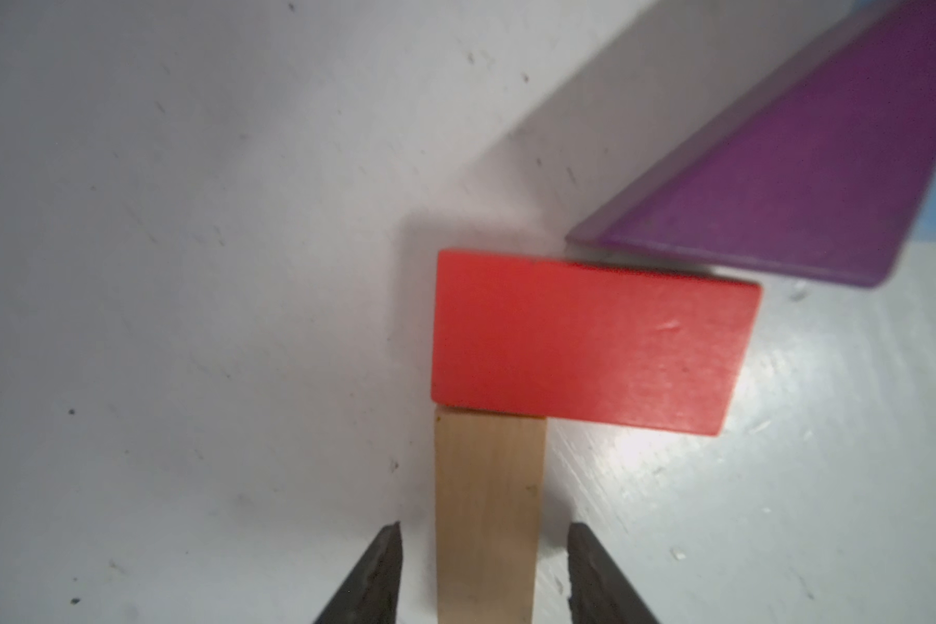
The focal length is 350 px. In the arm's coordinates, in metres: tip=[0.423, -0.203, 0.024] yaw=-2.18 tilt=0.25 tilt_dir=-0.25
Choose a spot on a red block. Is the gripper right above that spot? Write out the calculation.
Red block: at (586, 341)
Spot straight below the gripper: (458, 524)
Offset right in the image ≈ 0.027 m
Offset up in the image ≈ 0.053 m
Image right, in the arm's axes = (cos(yaw), sin(yaw)) = (cos(-2.18), sin(-2.18)) = (-0.572, -0.820)
Image up, in the arm's axes = (-sin(yaw), cos(yaw)) = (0.820, -0.572)
Move = offset right × image right + offset up × image up = 0.027 × (-0.572, -0.820) + 0.053 × (0.820, -0.572) = (0.028, -0.052) m
Target = tip + move = (0.423, -0.203) + (0.028, -0.052) = (0.451, -0.255) m
Distance to move = √(0.028² + (-0.052)²) = 0.059 m
Lined up (within 0.02 m)? 0.059 ≥ 0.02, so no
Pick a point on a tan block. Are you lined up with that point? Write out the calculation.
Tan block: at (487, 513)
Spot straight below the gripper: (458, 524)
Offset right in the image ≈ 0.008 m
Offset up in the image ≈ 0.013 m
Image right, in the arm's axes = (cos(yaw), sin(yaw)) = (cos(-2.18), sin(-2.18)) = (-0.572, -0.820)
Image up, in the arm's axes = (-sin(yaw), cos(yaw)) = (0.820, -0.572)
Move = offset right × image right + offset up × image up = 0.008 × (-0.572, -0.820) + 0.013 × (0.820, -0.572) = (0.006, -0.014) m
Target = tip + move = (0.423, -0.203) + (0.006, -0.014) = (0.429, -0.217) m
Distance to move = √(0.006² + (-0.014)²) = 0.015 m
Lined up (within 0.02 m)? 0.015 < 0.02, so yes
